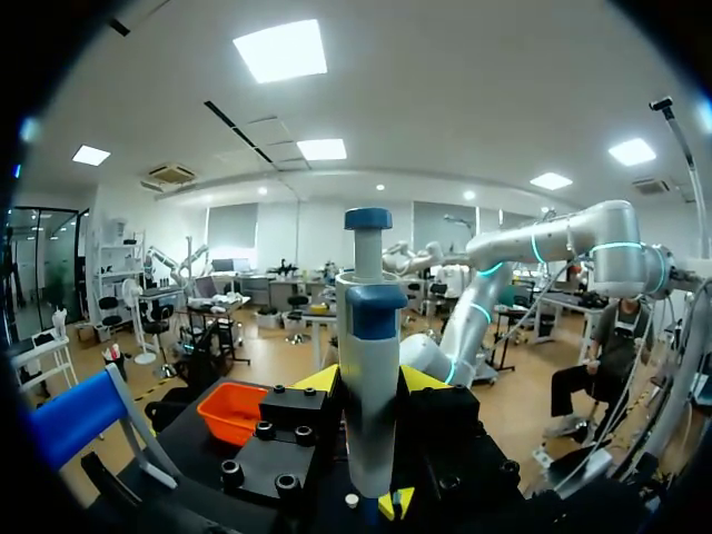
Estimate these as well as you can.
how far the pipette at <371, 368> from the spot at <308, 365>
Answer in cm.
approx. 255cm

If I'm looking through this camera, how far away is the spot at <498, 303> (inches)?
approx. 89in

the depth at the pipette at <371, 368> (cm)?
approx. 9cm

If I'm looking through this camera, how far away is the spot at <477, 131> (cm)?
approx. 206cm

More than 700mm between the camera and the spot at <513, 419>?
yes

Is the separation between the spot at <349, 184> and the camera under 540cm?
yes

